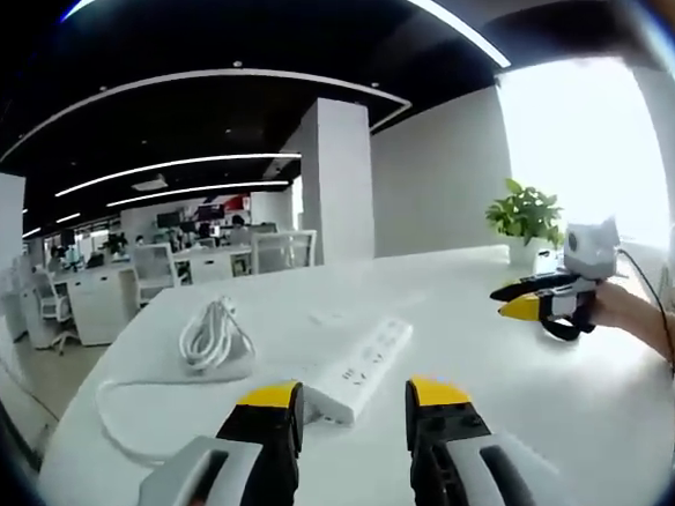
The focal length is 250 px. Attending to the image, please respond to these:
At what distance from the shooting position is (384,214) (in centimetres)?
372.6

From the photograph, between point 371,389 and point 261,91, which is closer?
point 371,389

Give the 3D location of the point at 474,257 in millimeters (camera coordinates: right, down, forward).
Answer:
(636, 12, 1017)

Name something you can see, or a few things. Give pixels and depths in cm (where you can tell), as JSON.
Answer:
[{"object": "loose white cord", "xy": [102, 393]}, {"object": "potted plant", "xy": [526, 216], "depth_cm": 72.7}, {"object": "white desk", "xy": [511, 407], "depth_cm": 16.1}, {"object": "white power strip", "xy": [363, 366], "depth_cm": 23.6}]

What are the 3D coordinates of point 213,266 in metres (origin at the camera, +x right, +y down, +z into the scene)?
(-1.088, 0.103, 1.949)

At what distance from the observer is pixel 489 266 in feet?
2.665

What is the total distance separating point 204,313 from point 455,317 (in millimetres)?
446

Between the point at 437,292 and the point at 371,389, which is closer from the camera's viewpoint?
the point at 371,389

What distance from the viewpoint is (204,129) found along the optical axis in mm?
3182

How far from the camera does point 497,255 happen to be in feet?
3.365

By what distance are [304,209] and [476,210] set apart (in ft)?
6.598

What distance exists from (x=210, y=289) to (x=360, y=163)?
248.6 cm

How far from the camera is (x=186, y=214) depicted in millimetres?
4611

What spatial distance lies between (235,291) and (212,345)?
41.2 centimetres

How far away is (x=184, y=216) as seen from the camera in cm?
457.9

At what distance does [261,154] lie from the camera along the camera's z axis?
4446 millimetres

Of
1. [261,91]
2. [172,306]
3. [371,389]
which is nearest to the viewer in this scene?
[371,389]

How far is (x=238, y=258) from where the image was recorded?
2181 mm
